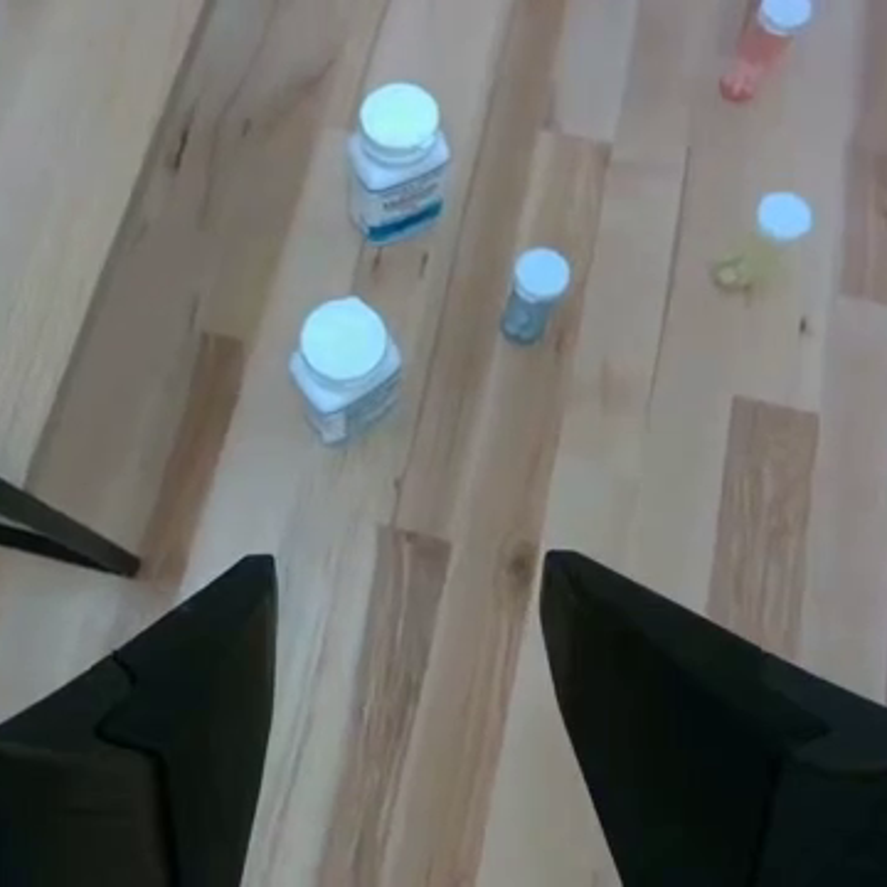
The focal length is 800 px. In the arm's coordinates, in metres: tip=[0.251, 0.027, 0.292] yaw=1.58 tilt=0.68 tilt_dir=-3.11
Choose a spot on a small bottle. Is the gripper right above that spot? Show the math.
Small bottle: pixel (543, 272)
Going straight down, the gripper lands at: (369, 690)
Gap right in the picture ≈ 0.087 m
Gap up in the picture ≈ 0.195 m
Picture right, in the arm's axes = (cos(yaw), sin(yaw)) = (cos(1.58), sin(1.58)) = (-0.009, 1.000)
Picture up, in the arm's axes = (-sin(yaw), cos(yaw)) = (-1.000, -0.009)
Move = gap right × picture right + gap up × picture up = 0.087 × (-0.009, 1.000) + 0.195 × (-1.000, -0.009) = (-0.196, 0.085) m
Goal = tip + move = (0.251, 0.027) + (-0.196, 0.085) = (0.055, 0.112) m
Distance to move = √((-0.196)² + 0.085²) = 0.214 m
Lined up (within 0.02 m)? 0.214 ≥ 0.02, so no
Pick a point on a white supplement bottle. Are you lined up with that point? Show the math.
White supplement bottle: pixel (402, 156)
Going straight down, the gripper lands at: (369, 690)
Gap right in the picture ≈ 0.018 m
Gap up in the picture ≈ 0.252 m
Picture right, in the arm's axes = (cos(yaw), sin(yaw)) = (cos(1.58), sin(1.58)) = (-0.009, 1.000)
Picture up, in the arm's axes = (-sin(yaw), cos(yaw)) = (-1.000, -0.009)
Move = gap right × picture right + gap up × picture up = 0.018 × (-0.009, 1.000) + 0.252 × (-1.000, -0.009) = (-0.252, 0.016) m
Goal = tip + move = (0.251, 0.027) + (-0.252, 0.016) = (-0.001, 0.043) m
Distance to move = √((-0.252)² + 0.016²) = 0.253 m
Lined up (within 0.02 m)? 0.253 ≥ 0.02, so no
